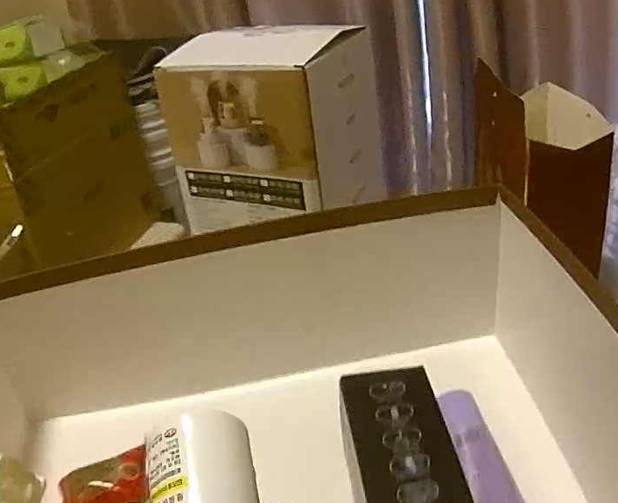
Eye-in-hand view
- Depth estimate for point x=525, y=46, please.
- 1214 mm.
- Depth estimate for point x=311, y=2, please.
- 1409 mm.
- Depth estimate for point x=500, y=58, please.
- 1269 mm.
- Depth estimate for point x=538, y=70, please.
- 1213 mm.
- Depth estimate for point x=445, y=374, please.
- 416 mm.
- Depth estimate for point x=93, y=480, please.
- 330 mm.
